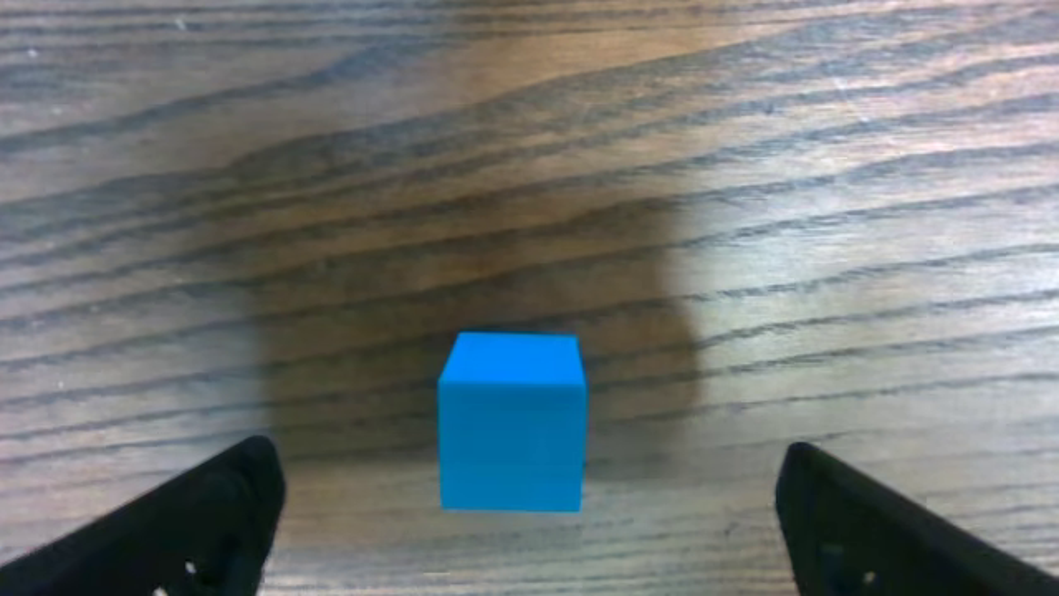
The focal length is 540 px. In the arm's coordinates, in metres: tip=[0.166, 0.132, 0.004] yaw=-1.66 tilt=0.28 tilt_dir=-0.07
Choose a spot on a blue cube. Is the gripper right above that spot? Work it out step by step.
Blue cube: at (510, 421)
Spot straight below the gripper: (528, 470)
Offset right in the image ≈ -0.003 m
Offset up in the image ≈ 0.011 m
Image right, in the arm's axes = (cos(yaw), sin(yaw)) = (cos(-1.66), sin(-1.66)) = (-0.089, -0.996)
Image up, in the arm's axes = (-sin(yaw), cos(yaw)) = (0.996, -0.089)
Move = offset right × image right + offset up × image up = -0.003 × (-0.089, -0.996) + 0.011 × (0.996, -0.089) = (0.011, 0.002) m
Goal = tip + move = (0.166, 0.132) + (0.011, 0.002) = (0.177, 0.134) m
Distance to move = √(0.011² + 0.002²) = 0.011 m
Lined up (within 0.02 m)? 0.011 < 0.02, so yes
